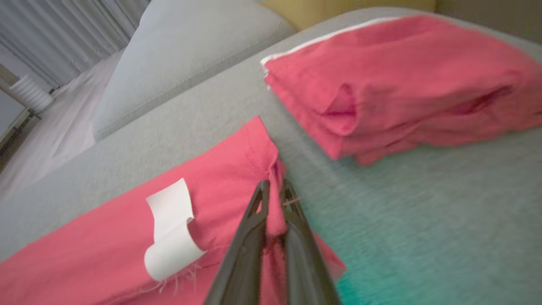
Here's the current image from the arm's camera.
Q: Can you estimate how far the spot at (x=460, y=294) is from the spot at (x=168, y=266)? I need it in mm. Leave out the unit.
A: 148
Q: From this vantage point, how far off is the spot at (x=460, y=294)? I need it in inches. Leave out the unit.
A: 3.6
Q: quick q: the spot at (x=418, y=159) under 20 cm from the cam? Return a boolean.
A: true
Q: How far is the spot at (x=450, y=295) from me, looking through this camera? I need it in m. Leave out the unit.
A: 0.092
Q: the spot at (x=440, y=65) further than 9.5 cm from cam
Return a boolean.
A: true
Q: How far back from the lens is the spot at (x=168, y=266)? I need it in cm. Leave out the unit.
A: 11.8
